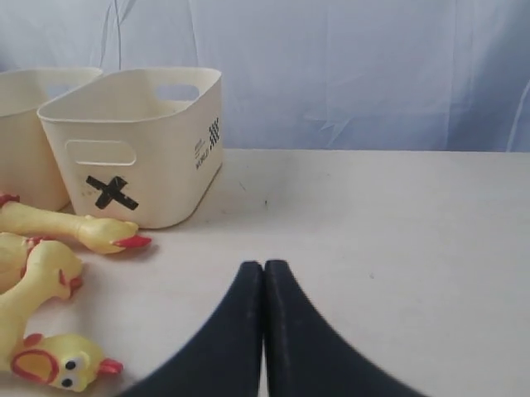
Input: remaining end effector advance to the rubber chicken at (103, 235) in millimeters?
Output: About 293 mm.
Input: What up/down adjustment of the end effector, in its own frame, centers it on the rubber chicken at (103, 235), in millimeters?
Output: Down: 135 mm.
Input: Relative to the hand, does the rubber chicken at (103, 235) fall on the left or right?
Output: Left.
